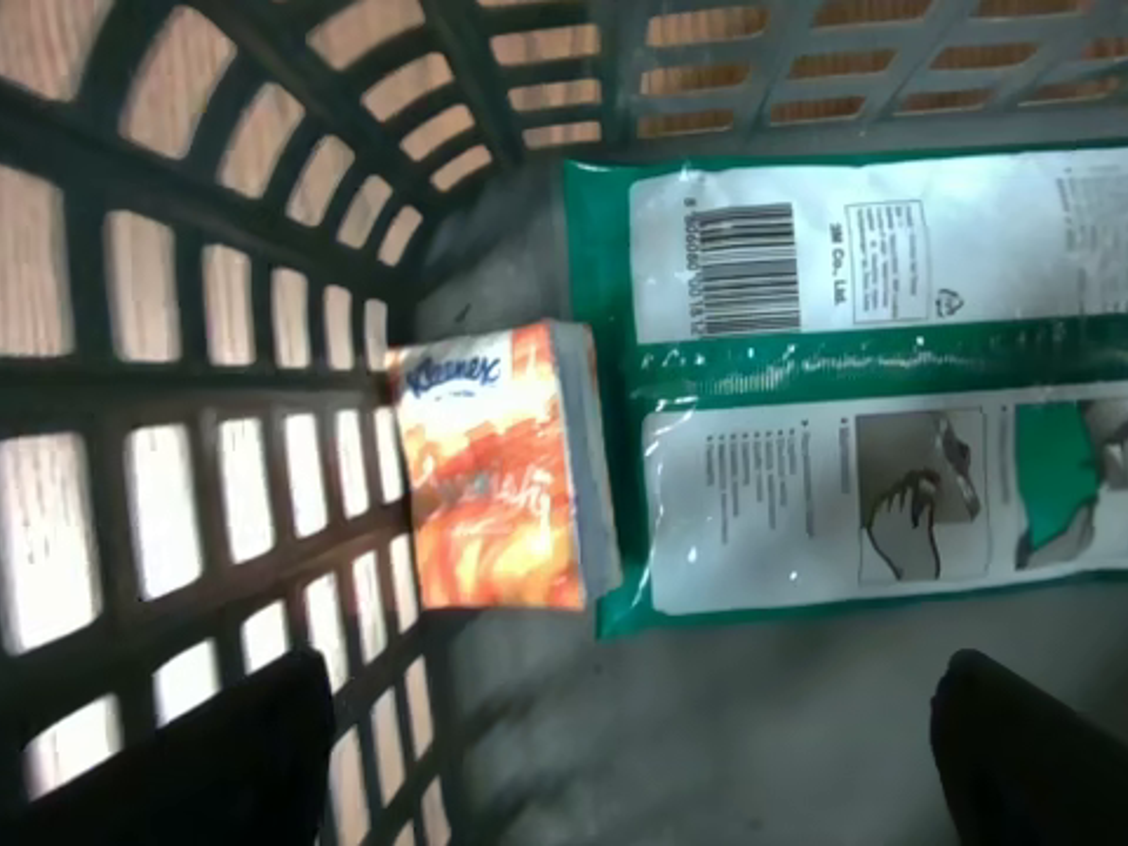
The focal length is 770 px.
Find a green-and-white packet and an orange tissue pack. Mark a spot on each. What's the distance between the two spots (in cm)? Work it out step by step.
Green-and-white packet: at (997, 379), depth ~ 22.5 cm
Orange tissue pack: at (499, 466), depth ~ 19.7 cm
Difference across the image ~ 14.5 cm
Depth difference = 22.5 - 19.7 = 2.8 cm
Total distance = sqrt(difference across the image**2 + depth difference**2) = sqrt(14.5**2 + 2.8**2) = 14.8 cm
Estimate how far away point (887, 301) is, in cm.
22.4
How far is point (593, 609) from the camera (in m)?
0.233
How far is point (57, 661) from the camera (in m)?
0.098
